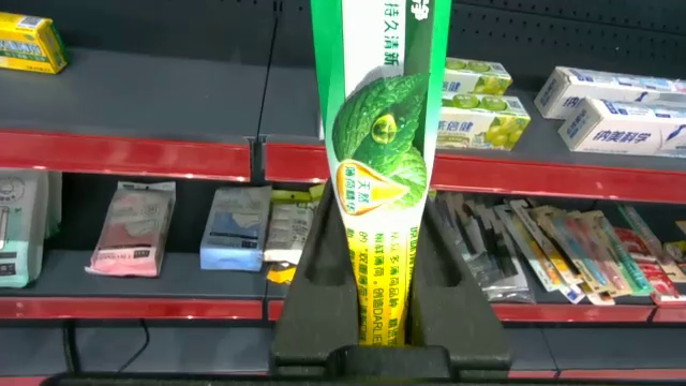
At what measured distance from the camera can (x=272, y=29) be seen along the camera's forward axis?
1.735ft

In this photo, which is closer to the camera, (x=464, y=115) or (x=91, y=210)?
(x=464, y=115)

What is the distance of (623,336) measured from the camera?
3.631 feet

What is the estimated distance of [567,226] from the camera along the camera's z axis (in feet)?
2.82

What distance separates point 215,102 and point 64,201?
58.1 centimetres

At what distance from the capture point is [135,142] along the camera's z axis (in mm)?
346

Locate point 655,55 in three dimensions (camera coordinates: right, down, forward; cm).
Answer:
(58.0, -25.8, 62.8)

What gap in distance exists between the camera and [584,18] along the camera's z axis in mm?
581

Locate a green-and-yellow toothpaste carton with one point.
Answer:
(382, 97)

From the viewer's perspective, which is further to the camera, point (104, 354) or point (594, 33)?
point (104, 354)

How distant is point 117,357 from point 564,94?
1141 millimetres

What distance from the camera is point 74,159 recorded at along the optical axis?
1.154ft

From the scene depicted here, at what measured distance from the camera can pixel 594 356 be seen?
3.477 feet

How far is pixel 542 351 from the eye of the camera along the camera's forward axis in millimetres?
1055

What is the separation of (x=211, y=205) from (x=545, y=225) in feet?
2.59

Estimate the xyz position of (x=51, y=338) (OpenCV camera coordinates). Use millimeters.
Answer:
(-742, 369, 943)

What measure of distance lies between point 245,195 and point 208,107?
0.43m

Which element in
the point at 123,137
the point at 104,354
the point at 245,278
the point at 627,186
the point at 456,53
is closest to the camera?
the point at 123,137
